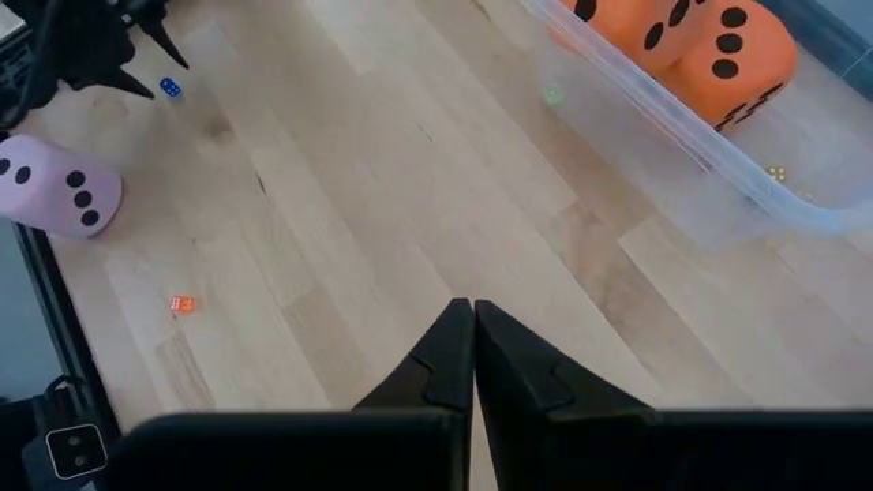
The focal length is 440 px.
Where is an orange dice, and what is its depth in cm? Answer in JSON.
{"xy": [729, 75], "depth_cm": 30.9}
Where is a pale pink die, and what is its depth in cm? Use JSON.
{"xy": [59, 188], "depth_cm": 40.5}
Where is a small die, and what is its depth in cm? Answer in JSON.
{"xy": [171, 87], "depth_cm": 48.9}
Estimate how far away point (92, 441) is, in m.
0.39
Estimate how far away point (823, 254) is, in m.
0.35
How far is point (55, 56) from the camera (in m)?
0.37
